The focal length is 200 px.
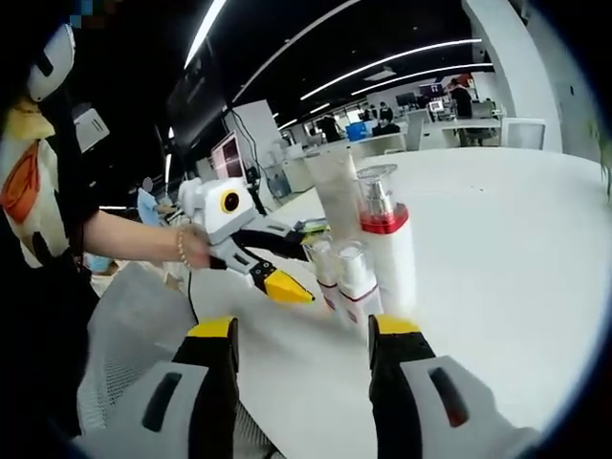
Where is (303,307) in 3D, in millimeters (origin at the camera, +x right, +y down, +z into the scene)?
(1, 114, 284)

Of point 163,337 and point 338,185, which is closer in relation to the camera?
point 338,185

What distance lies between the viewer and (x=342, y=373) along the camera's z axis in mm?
168

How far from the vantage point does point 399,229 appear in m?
0.153

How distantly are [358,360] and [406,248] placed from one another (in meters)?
0.127

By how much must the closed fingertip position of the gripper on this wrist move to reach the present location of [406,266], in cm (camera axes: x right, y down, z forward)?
(8.6, -2.2, 4.2)

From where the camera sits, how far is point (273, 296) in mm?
192

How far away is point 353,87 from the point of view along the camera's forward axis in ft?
14.368

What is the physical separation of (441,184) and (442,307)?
0.421 meters

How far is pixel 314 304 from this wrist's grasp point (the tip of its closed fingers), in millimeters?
163

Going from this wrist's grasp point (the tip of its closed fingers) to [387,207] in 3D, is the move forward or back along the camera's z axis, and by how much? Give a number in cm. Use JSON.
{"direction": "forward", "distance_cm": 2.7}

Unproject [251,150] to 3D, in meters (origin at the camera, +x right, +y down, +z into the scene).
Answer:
(-1.180, -1.801, 4.228)

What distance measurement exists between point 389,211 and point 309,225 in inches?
15.37

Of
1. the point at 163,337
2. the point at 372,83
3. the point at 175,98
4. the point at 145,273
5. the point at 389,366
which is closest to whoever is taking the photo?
the point at 389,366

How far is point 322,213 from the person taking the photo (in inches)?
23.43

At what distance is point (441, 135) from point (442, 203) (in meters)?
2.041

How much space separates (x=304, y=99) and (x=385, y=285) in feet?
18.779

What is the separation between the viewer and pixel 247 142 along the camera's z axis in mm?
4189

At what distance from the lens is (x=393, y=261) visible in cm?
16.3

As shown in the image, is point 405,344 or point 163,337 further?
point 163,337

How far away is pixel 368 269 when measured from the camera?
152mm

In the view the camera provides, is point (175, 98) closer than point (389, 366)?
No

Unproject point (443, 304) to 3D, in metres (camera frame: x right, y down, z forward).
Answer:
(0.166, 0.088, 0.186)

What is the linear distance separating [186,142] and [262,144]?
3.680 m

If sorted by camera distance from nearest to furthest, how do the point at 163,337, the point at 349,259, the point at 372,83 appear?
the point at 349,259 < the point at 163,337 < the point at 372,83

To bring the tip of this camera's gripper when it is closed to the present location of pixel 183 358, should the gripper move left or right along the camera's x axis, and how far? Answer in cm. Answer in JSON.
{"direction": "left", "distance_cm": 6.1}

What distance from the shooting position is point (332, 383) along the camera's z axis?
0.161 m
